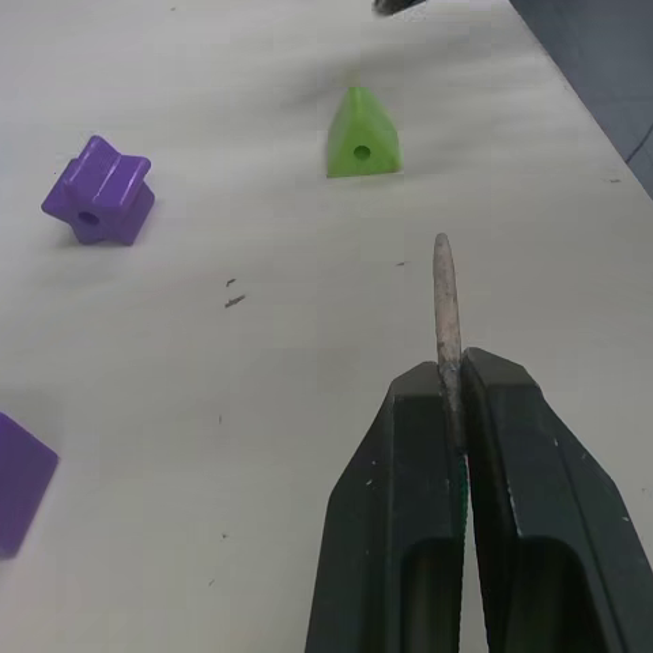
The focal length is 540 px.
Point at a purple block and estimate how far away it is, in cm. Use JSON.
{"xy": [99, 196], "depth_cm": 19.9}
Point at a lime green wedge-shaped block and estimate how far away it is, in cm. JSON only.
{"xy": [363, 136], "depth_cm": 22.0}
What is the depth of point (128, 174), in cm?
20.7
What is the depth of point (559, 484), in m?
0.066
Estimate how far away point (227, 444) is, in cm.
15.7
